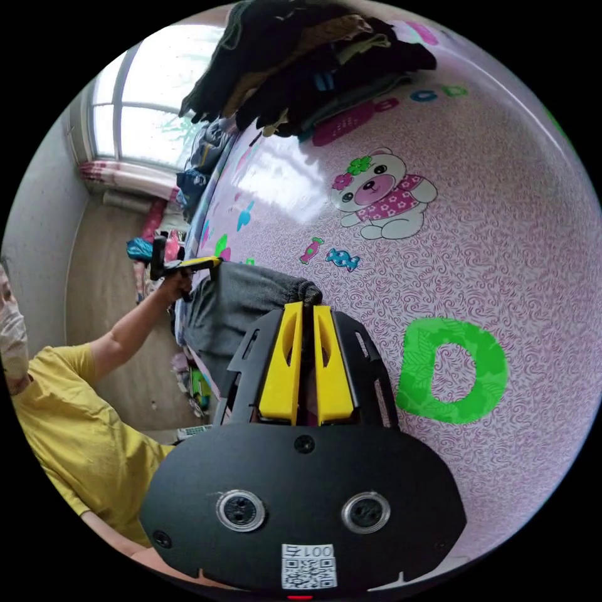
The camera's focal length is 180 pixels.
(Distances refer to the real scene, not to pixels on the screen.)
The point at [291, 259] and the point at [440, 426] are 30.7 centimeters apart.
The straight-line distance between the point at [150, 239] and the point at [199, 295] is 289.8 centimeters.
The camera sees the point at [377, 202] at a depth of 18.8 centimeters.
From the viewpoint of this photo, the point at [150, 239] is 224.8 centimeters away.
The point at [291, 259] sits 29.7 centimeters from the camera.
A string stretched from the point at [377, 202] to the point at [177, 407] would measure 441.6 centimeters.
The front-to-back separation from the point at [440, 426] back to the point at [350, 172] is 10.7 centimeters.
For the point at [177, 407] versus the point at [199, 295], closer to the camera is the point at [199, 295].
